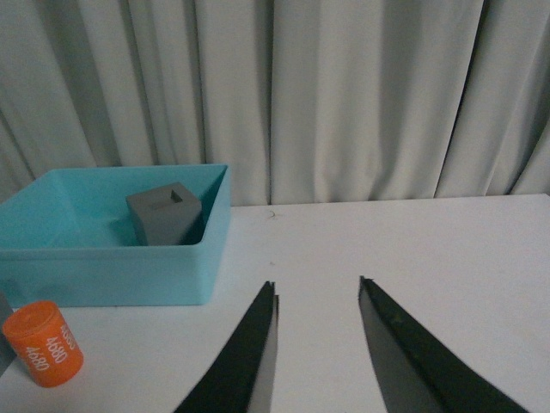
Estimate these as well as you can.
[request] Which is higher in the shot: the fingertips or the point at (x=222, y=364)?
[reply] the fingertips
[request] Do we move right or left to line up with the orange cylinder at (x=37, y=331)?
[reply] left
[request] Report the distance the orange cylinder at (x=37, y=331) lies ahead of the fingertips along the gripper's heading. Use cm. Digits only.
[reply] 14.2
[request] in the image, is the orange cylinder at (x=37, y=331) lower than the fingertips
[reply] yes
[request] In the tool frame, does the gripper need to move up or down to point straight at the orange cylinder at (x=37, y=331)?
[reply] down
